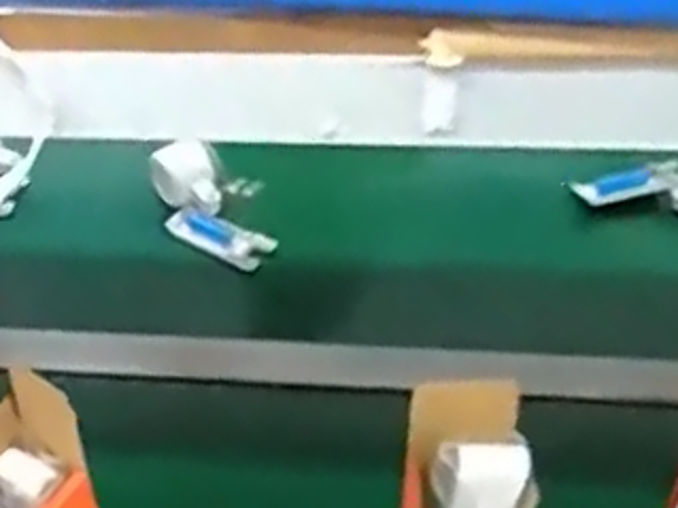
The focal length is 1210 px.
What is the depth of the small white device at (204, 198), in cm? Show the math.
Edge pixels: (149, 157), (273, 252)
True size ≈ 15.0 cm
Size in the image = √((273 - 149)² + (252 - 157)²) = 156 px
Depth = focal length · true size / size in the image = 1210 · 15.0 / 156 = 116.3 cm
